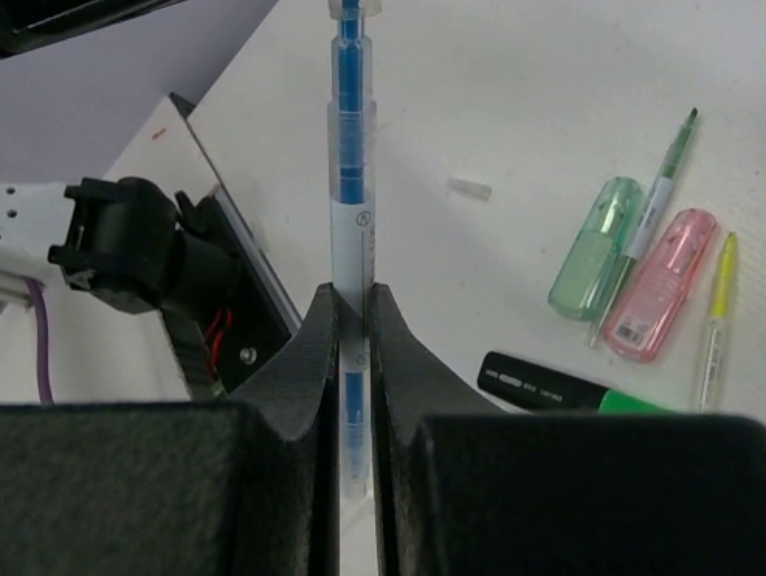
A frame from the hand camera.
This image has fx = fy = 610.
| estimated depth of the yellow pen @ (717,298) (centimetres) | 29.7 |
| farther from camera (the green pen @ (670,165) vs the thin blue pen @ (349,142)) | green pen |
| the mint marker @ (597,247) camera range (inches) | 13.3 |
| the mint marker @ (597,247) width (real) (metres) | 0.025 |
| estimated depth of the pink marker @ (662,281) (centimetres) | 31.0 |
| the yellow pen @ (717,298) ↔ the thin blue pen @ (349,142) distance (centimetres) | 25.4 |
